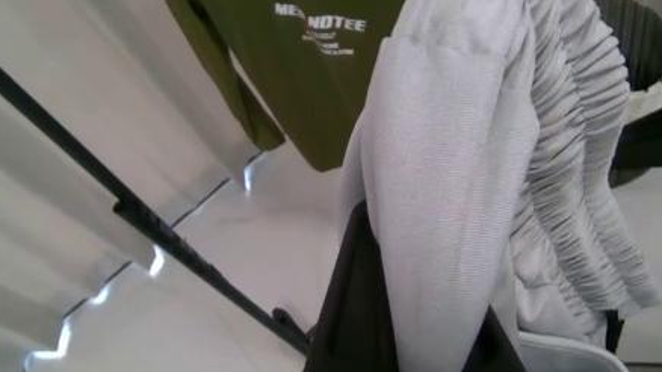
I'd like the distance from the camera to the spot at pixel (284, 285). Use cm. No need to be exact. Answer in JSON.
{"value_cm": 144}

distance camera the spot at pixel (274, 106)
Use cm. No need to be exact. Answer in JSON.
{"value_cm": 90}

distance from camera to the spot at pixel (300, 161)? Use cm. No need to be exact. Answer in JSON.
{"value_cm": 172}

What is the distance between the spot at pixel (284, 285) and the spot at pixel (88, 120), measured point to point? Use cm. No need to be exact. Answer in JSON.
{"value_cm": 72}

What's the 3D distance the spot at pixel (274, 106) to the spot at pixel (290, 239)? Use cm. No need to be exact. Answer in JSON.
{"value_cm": 71}

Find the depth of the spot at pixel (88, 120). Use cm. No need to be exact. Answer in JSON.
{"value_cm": 142}

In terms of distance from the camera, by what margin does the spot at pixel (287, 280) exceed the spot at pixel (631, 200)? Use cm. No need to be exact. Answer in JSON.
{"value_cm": 23}

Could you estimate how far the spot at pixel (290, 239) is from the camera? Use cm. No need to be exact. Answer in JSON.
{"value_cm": 153}

